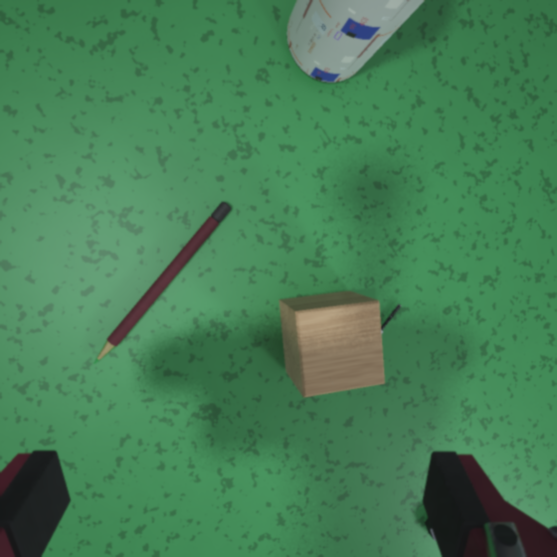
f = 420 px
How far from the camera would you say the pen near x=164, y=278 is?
249 millimeters
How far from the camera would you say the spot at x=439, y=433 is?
304 millimeters
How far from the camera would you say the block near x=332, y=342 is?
230 millimeters
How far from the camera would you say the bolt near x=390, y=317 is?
284 millimeters
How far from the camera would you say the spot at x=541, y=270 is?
308 millimeters
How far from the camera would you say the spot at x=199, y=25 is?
247 millimeters
